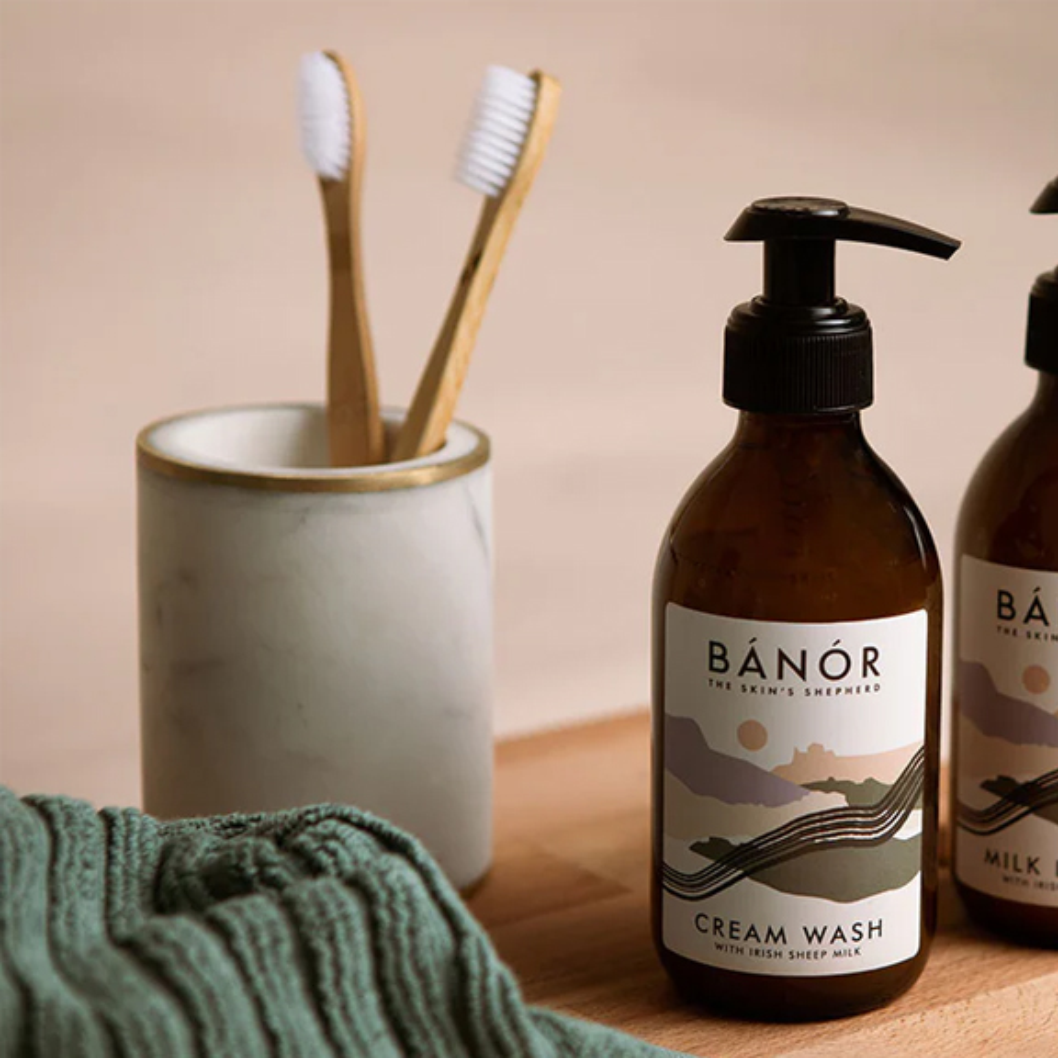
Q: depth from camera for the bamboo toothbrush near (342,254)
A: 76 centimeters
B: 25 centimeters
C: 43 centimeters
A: A
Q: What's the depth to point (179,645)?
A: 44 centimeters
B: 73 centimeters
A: B
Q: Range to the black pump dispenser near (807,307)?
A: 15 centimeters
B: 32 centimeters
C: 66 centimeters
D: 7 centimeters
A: C
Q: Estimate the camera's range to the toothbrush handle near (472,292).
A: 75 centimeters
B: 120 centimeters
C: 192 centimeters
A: A
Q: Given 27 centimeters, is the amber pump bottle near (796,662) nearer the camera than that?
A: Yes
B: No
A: B
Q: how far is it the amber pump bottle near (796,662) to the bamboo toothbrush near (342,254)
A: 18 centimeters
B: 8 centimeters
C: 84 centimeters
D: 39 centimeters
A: A
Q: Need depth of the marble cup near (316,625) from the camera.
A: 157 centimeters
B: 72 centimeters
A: B
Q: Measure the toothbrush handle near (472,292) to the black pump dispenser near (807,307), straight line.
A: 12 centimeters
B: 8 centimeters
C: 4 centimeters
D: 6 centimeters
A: A
